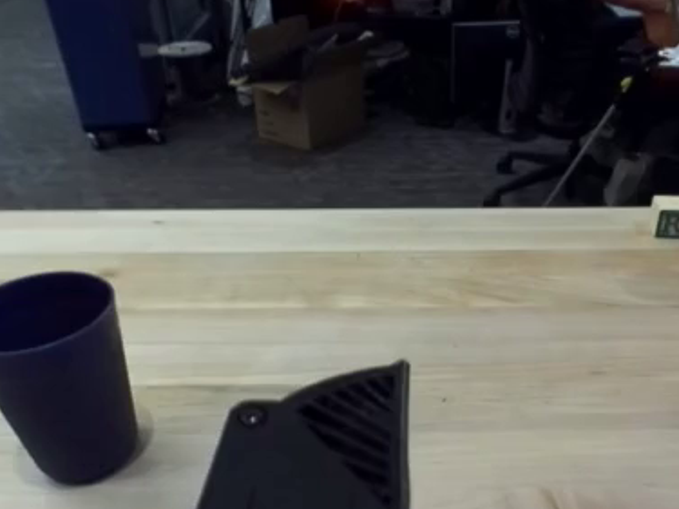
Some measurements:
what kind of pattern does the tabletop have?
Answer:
light wood grain
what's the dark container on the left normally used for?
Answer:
holding drinks
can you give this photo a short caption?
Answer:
robot gripper over a workshop table
